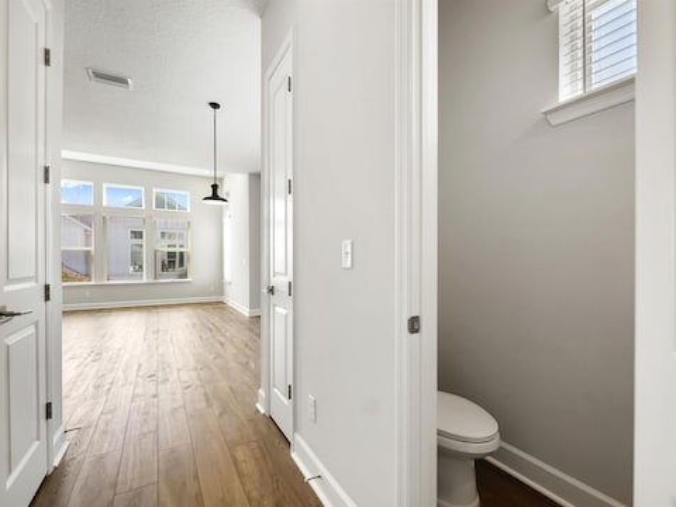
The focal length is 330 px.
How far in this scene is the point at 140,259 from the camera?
284 inches

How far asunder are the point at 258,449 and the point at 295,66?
223cm

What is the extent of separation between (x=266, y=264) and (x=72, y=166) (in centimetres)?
641

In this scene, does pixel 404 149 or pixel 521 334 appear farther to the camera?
pixel 521 334

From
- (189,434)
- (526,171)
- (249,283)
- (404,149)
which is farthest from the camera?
(249,283)

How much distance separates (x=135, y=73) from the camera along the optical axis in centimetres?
326

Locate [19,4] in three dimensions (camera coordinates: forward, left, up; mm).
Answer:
(1507, 1332, 1047)

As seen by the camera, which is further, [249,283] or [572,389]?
[249,283]

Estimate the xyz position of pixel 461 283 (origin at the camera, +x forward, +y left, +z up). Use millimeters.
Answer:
(1983, -774, -190)

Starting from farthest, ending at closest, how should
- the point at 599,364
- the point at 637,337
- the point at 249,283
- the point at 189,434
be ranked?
the point at 249,283, the point at 189,434, the point at 599,364, the point at 637,337

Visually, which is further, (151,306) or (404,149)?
(151,306)

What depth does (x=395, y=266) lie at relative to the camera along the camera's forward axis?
1.08 meters

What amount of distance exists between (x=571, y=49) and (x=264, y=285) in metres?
2.22

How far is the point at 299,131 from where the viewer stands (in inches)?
72.8

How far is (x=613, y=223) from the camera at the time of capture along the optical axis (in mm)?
1303

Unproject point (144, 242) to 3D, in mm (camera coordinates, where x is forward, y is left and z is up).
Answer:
(7223, 3980, 210)

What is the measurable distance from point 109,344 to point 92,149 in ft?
11.0

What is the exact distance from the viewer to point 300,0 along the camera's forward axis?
5.91ft

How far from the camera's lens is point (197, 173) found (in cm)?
755

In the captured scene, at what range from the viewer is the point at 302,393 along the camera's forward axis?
1845 millimetres

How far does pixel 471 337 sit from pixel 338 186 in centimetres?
122

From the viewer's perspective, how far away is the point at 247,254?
21.5ft

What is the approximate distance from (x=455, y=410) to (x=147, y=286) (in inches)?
287
